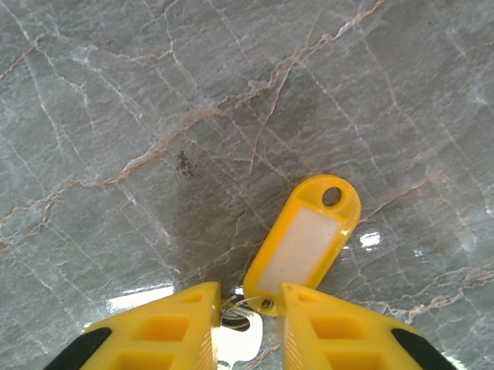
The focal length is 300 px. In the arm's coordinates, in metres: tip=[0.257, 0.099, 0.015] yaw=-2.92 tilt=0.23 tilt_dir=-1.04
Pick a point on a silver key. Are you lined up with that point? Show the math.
Silver key: at (241, 339)
Where the gripper would land: (251, 295)
Error right in the picture ≈ -0.004 m
Error up in the picture ≈ -0.017 m
Picture right, in the arm's axes = (cos(yaw), sin(yaw)) = (cos(-2.92), sin(-2.92)) = (-0.976, -0.220)
Picture up, in the arm's axes = (-sin(yaw), cos(yaw)) = (0.220, -0.976)
Move = error right × picture right + error up × picture up = -0.004 × (-0.976, -0.220) + (-0.017) × (0.220, -0.976) = (0.000, 0.017) m
Goal = tip + move = (0.257, 0.099) + (0.000, 0.017) = (0.257, 0.116) m
Distance to move = √(0.000² + 0.017²) = 0.017 m
Lined up (within 0.02 m)? 0.017 < 0.02, so yes
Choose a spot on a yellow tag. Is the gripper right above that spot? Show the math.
Yellow tag: at (305, 240)
Where the gripper would land: (251, 295)
Error right in the picture ≈ 0.016 m
Error up in the picture ≈ 0.019 m
Picture right, in the arm's axes = (cos(yaw), sin(yaw)) = (cos(-2.92), sin(-2.92)) = (-0.976, -0.220)
Picture up, in the arm's axes = (-sin(yaw), cos(yaw)) = (0.220, -0.976)
Move = error right × picture right + error up × picture up = 0.016 × (-0.976, -0.220) + 0.019 × (0.220, -0.976) = (-0.011, -0.022) m
Goal = tip + move = (0.257, 0.099) + (-0.011, -0.022) = (0.246, 0.077) m
Distance to move = √((-0.011)² + (-0.022)²) = 0.025 m
Lined up (within 0.02 m)? 0.025 ≥ 0.02, so no
